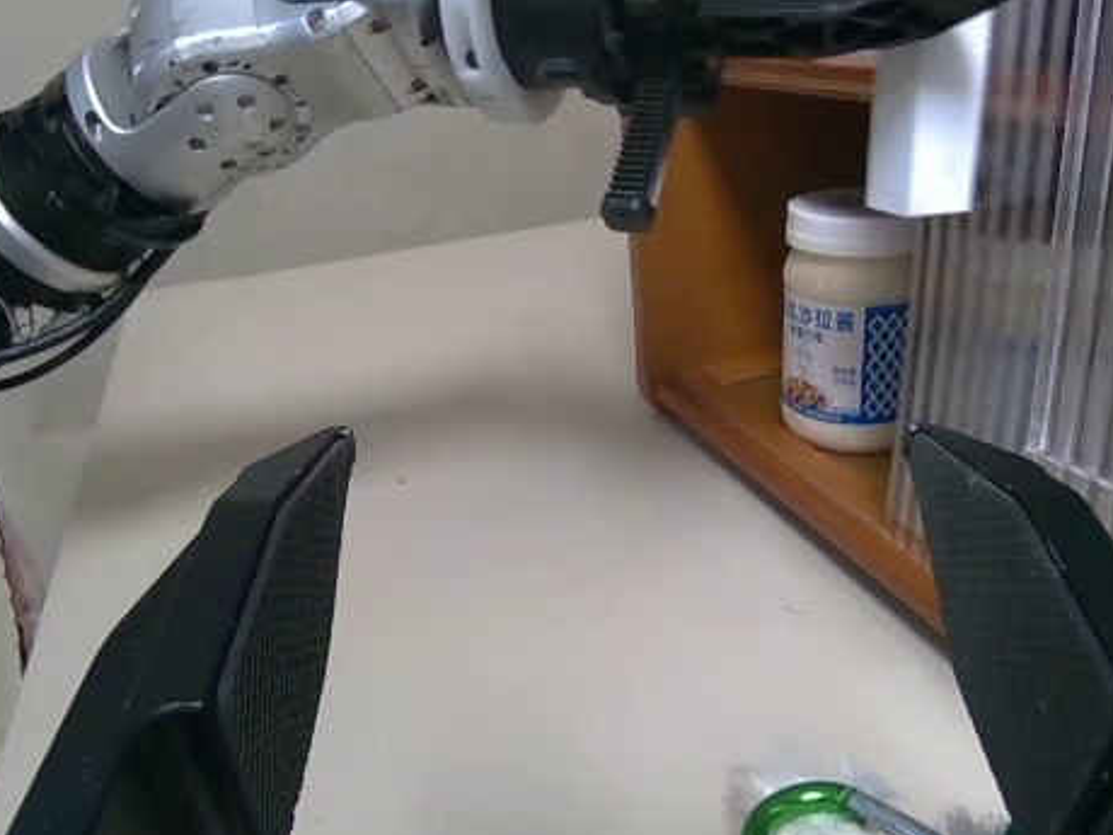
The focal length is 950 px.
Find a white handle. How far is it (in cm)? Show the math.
Location: (930, 119)
Endpoints: (918, 215), (935, 37)
Size in the image = √((935 - 918)² + (215 - 37)²) = 179 px
Real size ≈ 4.1 cm
Depth = focal length · real size / size in the image = 950 · 4.1 / 179 = 21.8 cm
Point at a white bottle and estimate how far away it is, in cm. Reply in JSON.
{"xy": [850, 354], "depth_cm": 33.6}
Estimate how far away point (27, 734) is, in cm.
28.3
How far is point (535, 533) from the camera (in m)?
0.368
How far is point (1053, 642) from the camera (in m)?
0.076
